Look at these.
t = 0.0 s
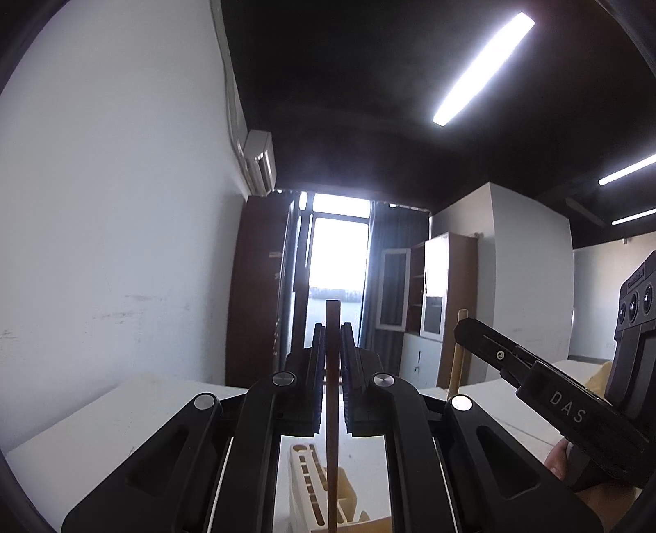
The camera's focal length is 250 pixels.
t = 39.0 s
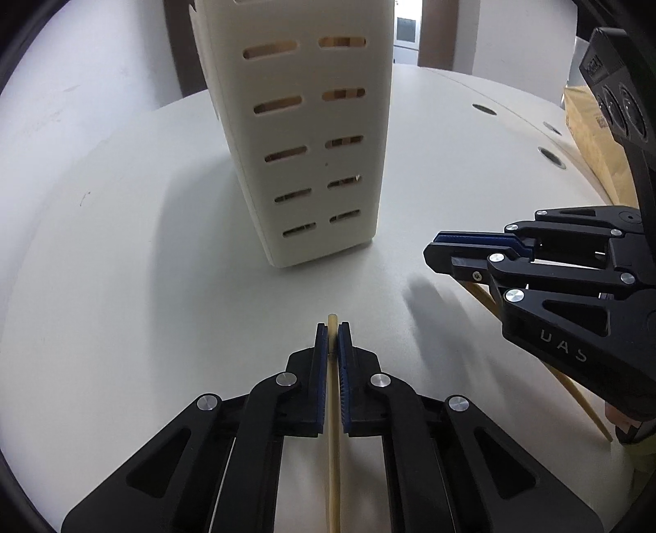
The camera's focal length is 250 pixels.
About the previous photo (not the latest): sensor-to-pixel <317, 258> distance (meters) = 3.28
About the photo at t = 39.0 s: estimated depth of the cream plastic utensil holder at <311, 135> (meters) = 0.11
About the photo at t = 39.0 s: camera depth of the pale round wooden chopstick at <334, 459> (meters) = 0.10
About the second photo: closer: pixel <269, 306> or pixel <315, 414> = pixel <315, 414>
